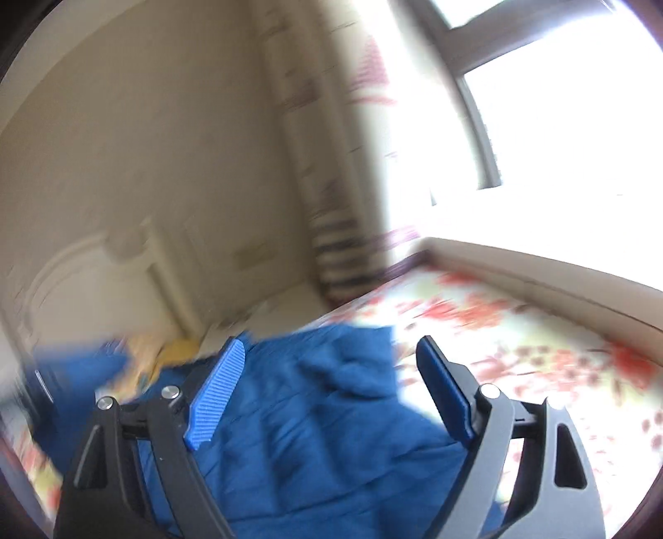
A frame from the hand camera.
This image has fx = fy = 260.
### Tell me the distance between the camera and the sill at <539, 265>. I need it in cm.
approximately 22.3 cm

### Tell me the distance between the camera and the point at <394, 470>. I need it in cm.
approximately 12.5 cm

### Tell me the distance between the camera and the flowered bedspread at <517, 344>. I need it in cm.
approximately 20.5 cm

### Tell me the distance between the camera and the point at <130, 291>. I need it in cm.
approximately 88.8 cm

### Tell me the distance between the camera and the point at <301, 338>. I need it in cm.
approximately 33.5 cm

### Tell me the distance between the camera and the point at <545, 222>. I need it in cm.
approximately 28.6 cm

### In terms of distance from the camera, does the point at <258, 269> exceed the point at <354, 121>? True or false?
true

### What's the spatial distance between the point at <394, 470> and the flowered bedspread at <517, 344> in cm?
approximately 17.9 cm

